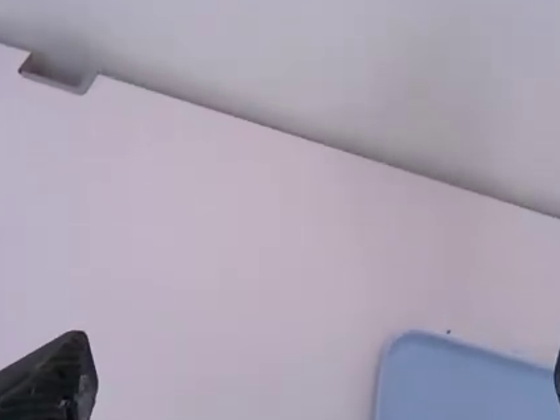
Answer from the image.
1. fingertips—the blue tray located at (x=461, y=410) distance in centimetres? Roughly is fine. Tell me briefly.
My estimate: 37 centimetres.
